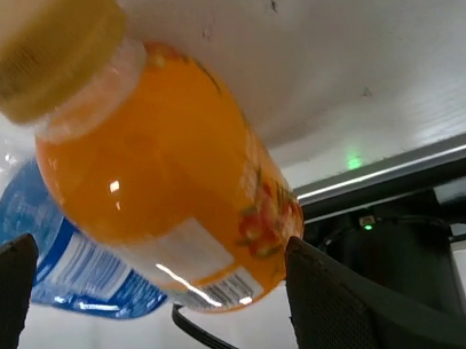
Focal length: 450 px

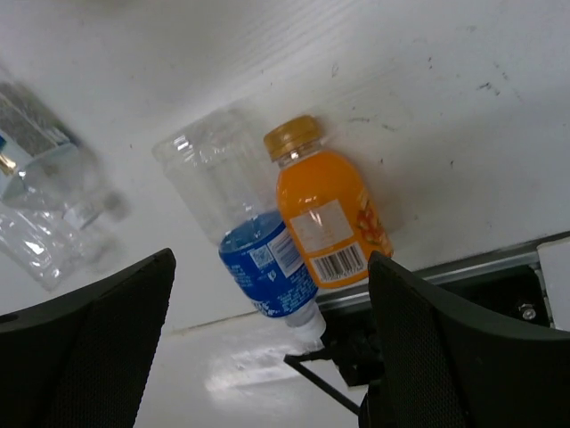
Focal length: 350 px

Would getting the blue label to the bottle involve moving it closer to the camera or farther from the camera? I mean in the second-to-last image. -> Closer
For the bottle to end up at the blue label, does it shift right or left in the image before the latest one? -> Left
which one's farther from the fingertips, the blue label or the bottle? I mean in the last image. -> The blue label
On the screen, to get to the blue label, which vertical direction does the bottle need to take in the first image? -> Down
